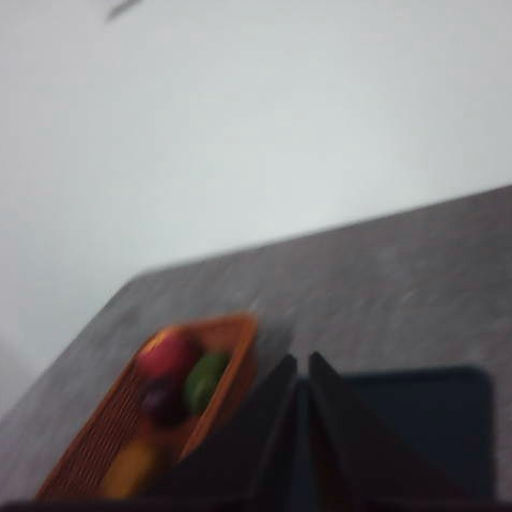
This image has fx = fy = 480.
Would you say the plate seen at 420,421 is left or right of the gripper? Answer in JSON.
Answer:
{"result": "right"}
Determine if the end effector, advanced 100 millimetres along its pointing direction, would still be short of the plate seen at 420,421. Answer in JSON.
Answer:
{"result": true}
